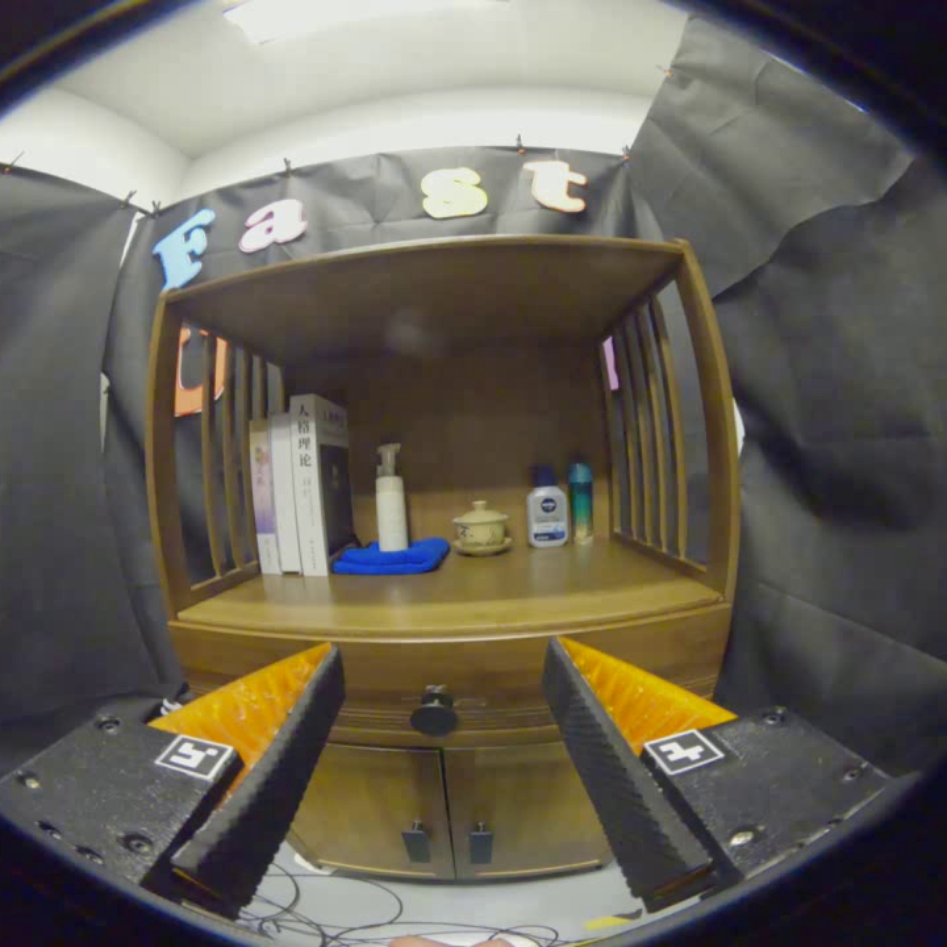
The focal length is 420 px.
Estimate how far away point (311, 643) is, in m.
0.326
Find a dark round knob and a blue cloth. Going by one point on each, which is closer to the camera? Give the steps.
Dark round knob: pixel (436, 718), depth ≈ 27.8 cm
Blue cloth: pixel (364, 560), depth ≈ 53.8 cm
Compare the depths: 27.8 < 53.8
Closer to the camera: dark round knob
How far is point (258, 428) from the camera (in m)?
0.540
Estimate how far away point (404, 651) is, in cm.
31.6
